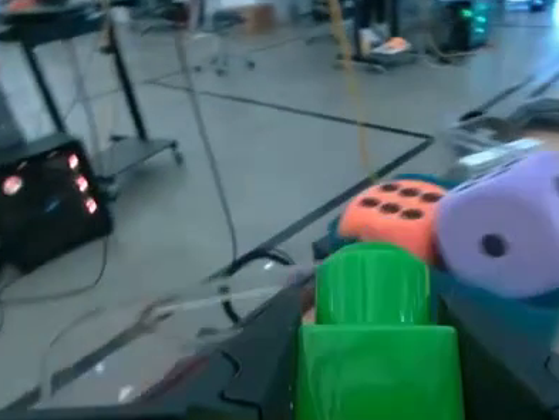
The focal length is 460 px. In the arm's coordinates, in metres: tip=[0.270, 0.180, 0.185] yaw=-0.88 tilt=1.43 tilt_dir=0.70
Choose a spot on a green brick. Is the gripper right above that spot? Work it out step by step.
Green brick: pixel (376, 353)
Spot straight below the gripper: (369, 310)
Error right in the picture ≈ 0.000 m
Error up in the picture ≈ -0.025 m
Picture right, in the arm's axes = (cos(yaw), sin(yaw)) = (cos(-0.88), sin(-0.88)) = (0.637, -0.771)
Picture up, in the arm's axes = (-sin(yaw), cos(yaw)) = (0.771, 0.637)
Move = error right × picture right + error up × picture up = 0.000 × (0.637, -0.771) + (-0.025) × (0.771, 0.637) = (-0.019, -0.016) m
Target = tip + move = (0.270, 0.180) + (-0.019, -0.016) = (0.251, 0.164) m
Distance to move = √((-0.019)² + (-0.016)²) = 0.025 m
Lined up (within 0.02 m)? 0.025 ≥ 0.02, so no
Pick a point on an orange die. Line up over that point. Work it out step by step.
Orange die: pixel (393, 212)
Spot straight below the gripper: (369, 310)
Error right in the picture ≈ 0.033 m
Error up in the picture ≈ 0.238 m
Picture right, in the arm's axes = (cos(yaw), sin(yaw)) = (cos(-0.88), sin(-0.88)) = (0.637, -0.771)
Picture up, in the arm's axes = (-sin(yaw), cos(yaw)) = (0.771, 0.637)
Move = error right × picture right + error up × picture up = 0.033 × (0.637, -0.771) + 0.238 × (0.771, 0.637) = (0.205, 0.126) m
Target = tip + move = (0.270, 0.180) + (0.205, 0.126) = (0.475, 0.306) m
Distance to move = √(0.205² + 0.126²) = 0.241 m
Lined up before the move (within 0.02 m)? 0.241 ≥ 0.02, so no
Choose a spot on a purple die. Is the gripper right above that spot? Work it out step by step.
Purple die: pixel (515, 232)
Spot straight below the gripper: (369, 310)
Error right in the picture ≈ 0.100 m
Error up in the picture ≈ 0.161 m
Picture right, in the arm's axes = (cos(yaw), sin(yaw)) = (cos(-0.88), sin(-0.88)) = (0.637, -0.771)
Picture up, in the arm's axes = (-sin(yaw), cos(yaw)) = (0.771, 0.637)
Move = error right × picture right + error up × picture up = 0.100 × (0.637, -0.771) + 0.161 × (0.771, 0.637) = (0.188, 0.025) m
Target = tip + move = (0.270, 0.180) + (0.188, 0.025) = (0.458, 0.205) m
Distance to move = √(0.188² + 0.025²) = 0.190 m
Lined up (within 0.02 m)? 0.190 ≥ 0.02, so no
